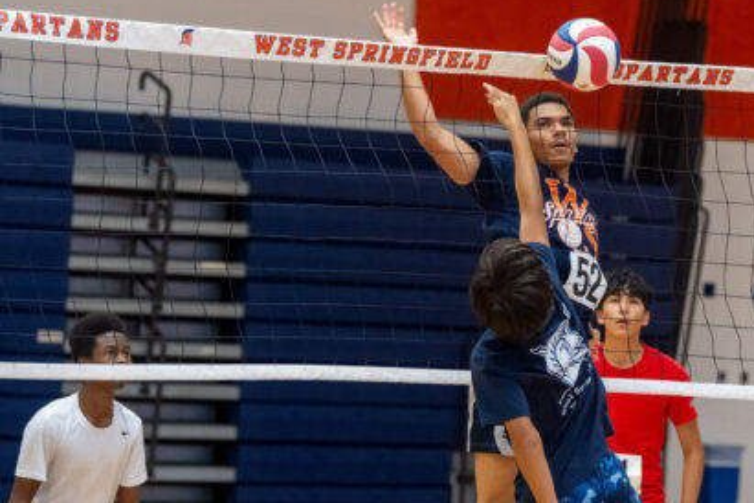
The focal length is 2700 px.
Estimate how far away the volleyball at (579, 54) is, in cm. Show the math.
Edge pixels: (546, 54), (621, 55)
Physical span: about 25.7 cm
Span in pixels = sqrt((621 - 546)^2 + (55 - 54)^2) = 75 px
Distance = focal length * physical span / span in pixels = 2700 * 25.7 / 75 = 925.2 cm
